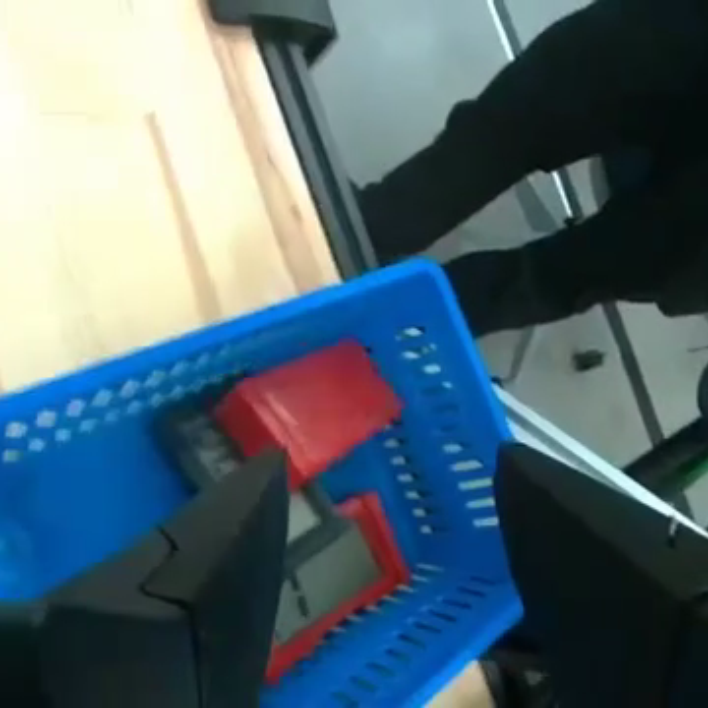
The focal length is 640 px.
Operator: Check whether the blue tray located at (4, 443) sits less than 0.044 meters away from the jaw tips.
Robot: No
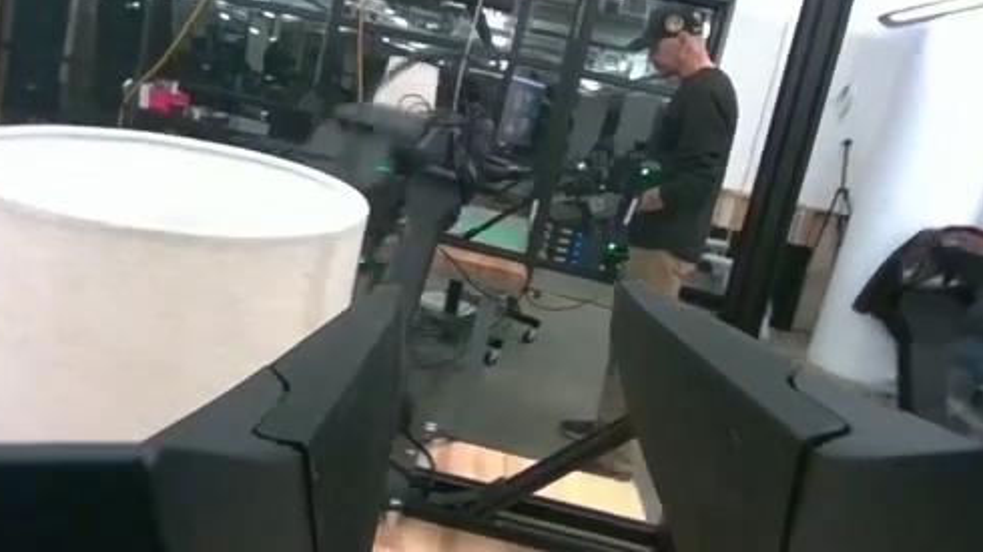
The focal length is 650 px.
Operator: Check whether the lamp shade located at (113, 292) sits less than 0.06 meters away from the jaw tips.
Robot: No
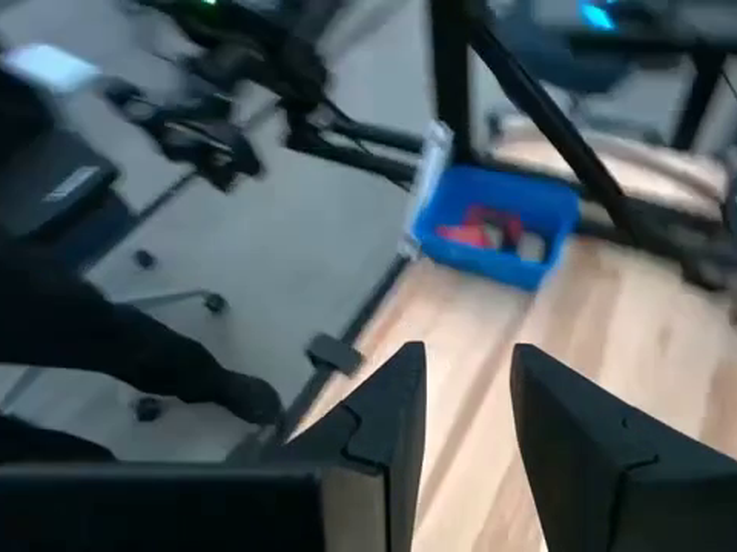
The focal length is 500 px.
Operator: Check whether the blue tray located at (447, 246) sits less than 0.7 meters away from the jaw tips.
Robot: Yes
